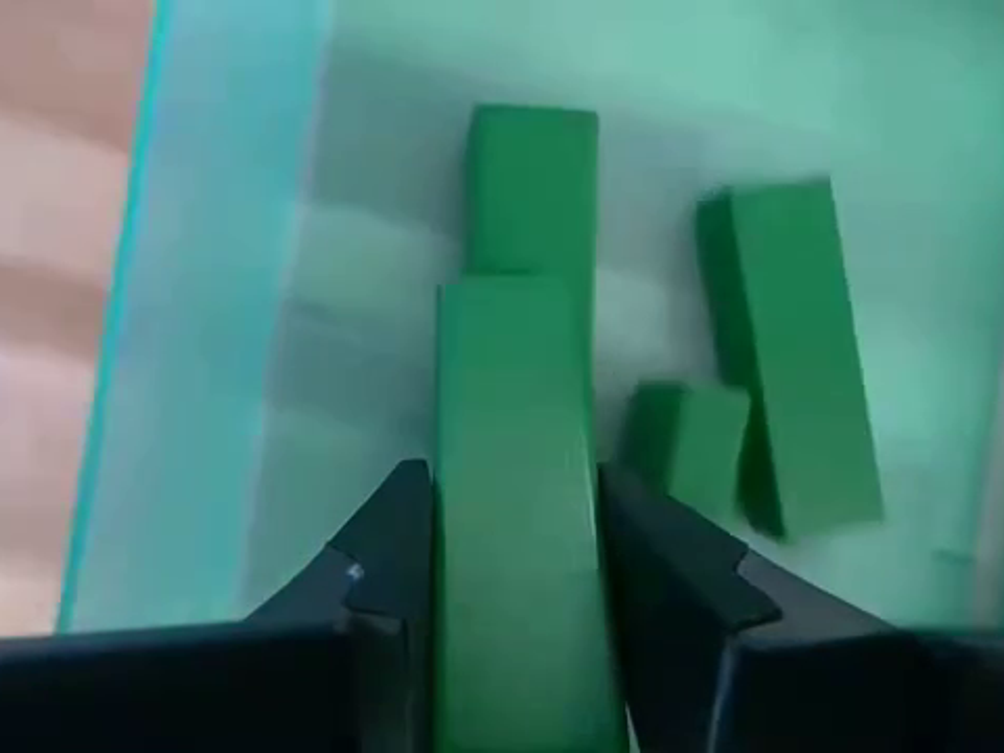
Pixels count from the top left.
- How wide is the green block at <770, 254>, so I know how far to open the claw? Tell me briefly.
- The real width of the green block at <770, 254> is roughly 28 mm.
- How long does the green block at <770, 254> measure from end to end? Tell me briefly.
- Lengthwise, the green block at <770, 254> comes in at around 73 mm.
